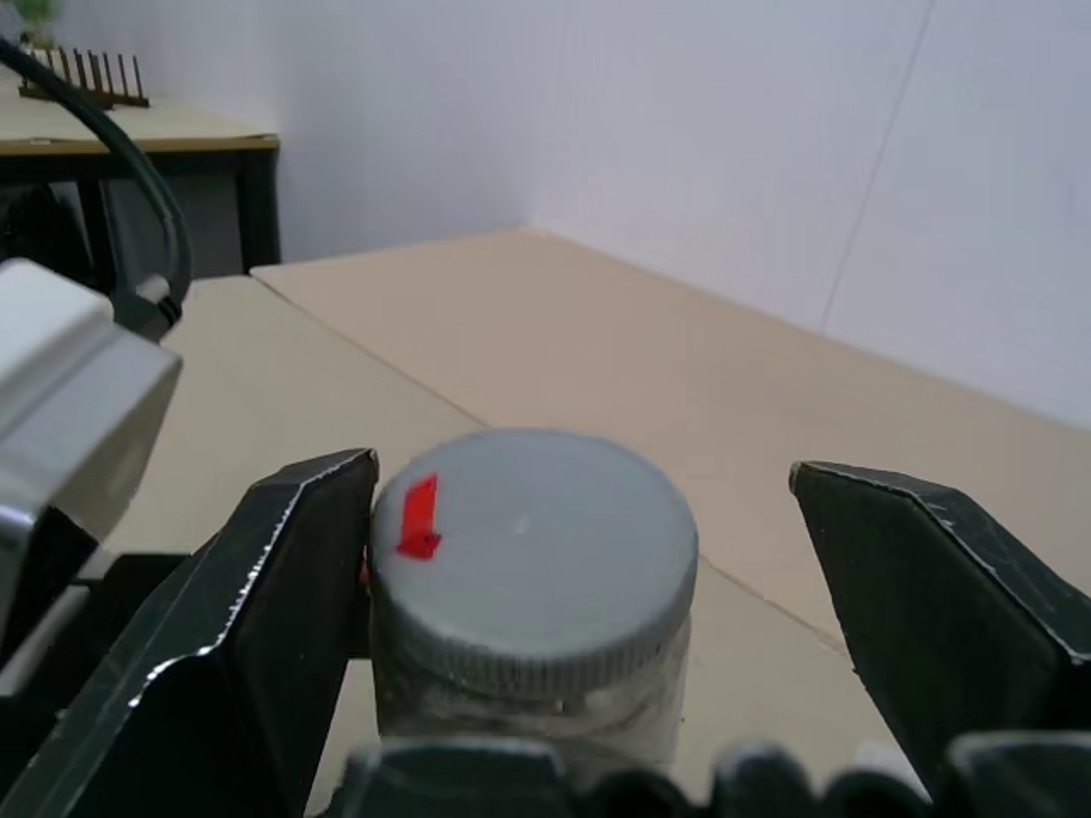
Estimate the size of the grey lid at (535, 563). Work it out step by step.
Actual size ≈ 4.2 cm
Edges: (372, 563), (696, 563)
Apparent size = 696 - 372 = 324 px
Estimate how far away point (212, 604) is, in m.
0.060
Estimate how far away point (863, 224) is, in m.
0.650
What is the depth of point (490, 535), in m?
0.083
